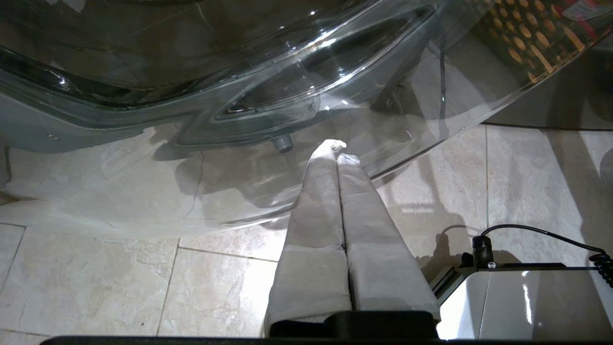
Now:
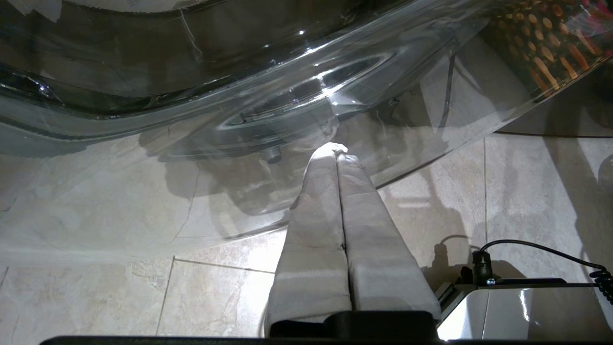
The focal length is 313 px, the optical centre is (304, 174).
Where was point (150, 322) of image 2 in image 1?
[154, 308]
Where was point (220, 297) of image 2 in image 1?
[223, 285]
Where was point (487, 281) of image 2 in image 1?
[488, 265]
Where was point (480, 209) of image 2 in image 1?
[482, 200]
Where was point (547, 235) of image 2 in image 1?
[548, 226]
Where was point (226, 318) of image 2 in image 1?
[229, 306]
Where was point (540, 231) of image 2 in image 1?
[542, 222]
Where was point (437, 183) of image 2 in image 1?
[439, 175]
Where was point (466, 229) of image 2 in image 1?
[467, 220]
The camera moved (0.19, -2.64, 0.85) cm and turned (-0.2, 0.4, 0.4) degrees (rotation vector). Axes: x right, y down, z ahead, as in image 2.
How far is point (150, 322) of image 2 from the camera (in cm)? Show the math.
Same point in image 1: (154, 308)
Lens distortion: small
Corrected for the turn = (154, 308) rotated by (0.2, -0.4, -0.4) degrees = (152, 308)
Shift in y = 308 - 322 = -14 px
Pixels from centre = 308 - 174 = 134 px
Depth = (focal length * move down - pixels from centre * move ahead) / shift = (313 * (-2.64) - 134 * 0.85) / (-14) = (-826.32 - 113.9) / (-14) = -940.22 / (-14) = 67.2 cm
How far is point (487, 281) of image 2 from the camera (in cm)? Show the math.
Same point in image 1: (488, 265)
Lens distortion: small
Corrected for the turn = (488, 265) rotated by (0.2, -0.4, -0.4) degrees = (486, 262)
Shift in y = 262 - 281 = -19 px
Pixels from centre = 262 - 174 = 88 px
Depth = (focal length * move down - pixels from centre * move ahead) / shift = (313 * (-2.64) - 88 * 0.85) / (-19) = (-826.32 - 74.8) / (-19) = -901.12 / (-19) = 47.4 cm
